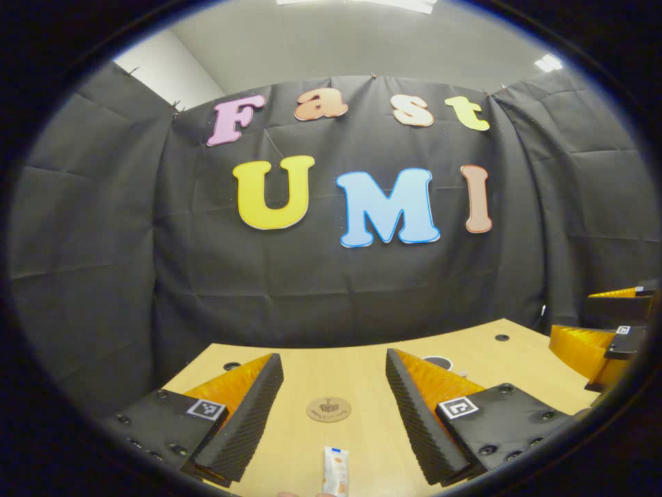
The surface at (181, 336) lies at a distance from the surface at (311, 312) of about seven hundred forty-two millimetres.
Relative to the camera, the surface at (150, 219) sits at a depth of eight hundred eighty-three millimetres.
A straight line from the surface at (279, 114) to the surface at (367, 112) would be four hundred thirty-nine millimetres long.
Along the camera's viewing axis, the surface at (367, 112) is nine hundred one millimetres out.
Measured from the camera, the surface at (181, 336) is eight hundred eighty-five millimetres away.
